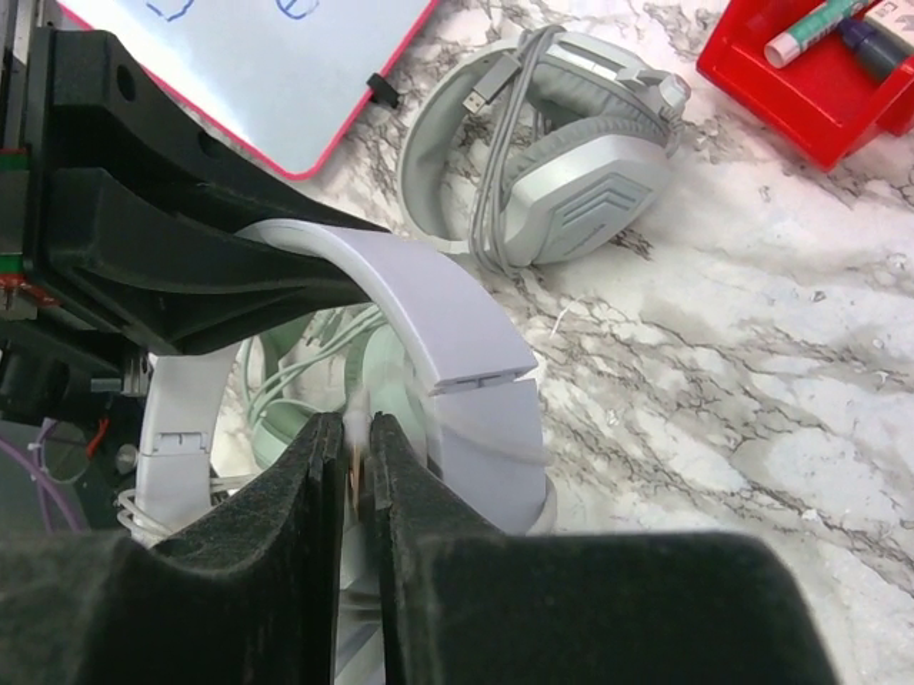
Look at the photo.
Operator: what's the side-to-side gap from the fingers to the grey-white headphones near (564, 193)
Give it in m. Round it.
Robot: 0.12 meters right
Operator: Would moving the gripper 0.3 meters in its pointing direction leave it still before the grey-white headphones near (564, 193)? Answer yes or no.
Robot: no
